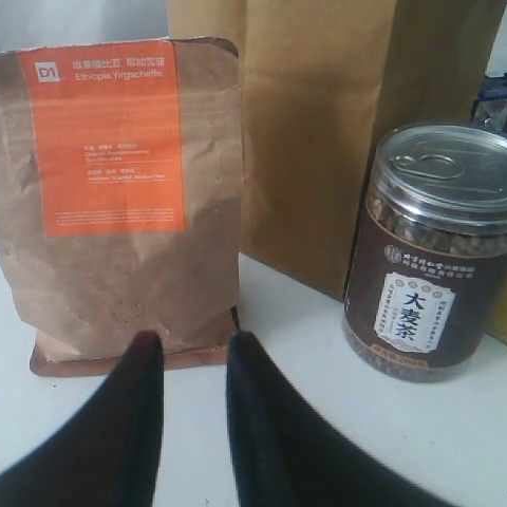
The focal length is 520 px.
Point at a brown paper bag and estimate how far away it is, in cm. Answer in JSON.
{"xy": [339, 73], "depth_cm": 25.2}
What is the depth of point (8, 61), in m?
0.222
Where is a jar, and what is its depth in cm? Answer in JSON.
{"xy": [442, 237], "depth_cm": 22.6}
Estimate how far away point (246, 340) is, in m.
0.110
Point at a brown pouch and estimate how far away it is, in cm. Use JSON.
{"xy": [107, 145], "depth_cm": 23.6}
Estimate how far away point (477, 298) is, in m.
0.242
